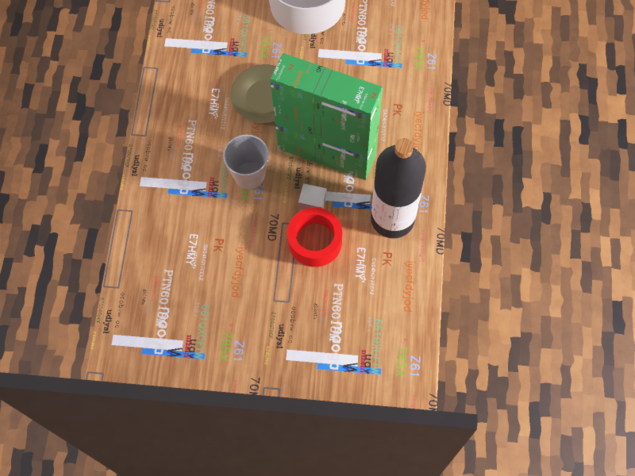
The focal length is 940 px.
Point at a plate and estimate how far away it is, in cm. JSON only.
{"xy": [254, 94], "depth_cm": 197.2}
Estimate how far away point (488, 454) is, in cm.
248.0
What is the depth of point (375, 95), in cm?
165.7
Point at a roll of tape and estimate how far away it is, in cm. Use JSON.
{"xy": [311, 219], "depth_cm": 184.2}
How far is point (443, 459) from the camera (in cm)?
151.0
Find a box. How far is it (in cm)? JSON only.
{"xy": [325, 115], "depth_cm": 171.5}
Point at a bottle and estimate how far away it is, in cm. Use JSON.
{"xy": [397, 189], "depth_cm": 163.8}
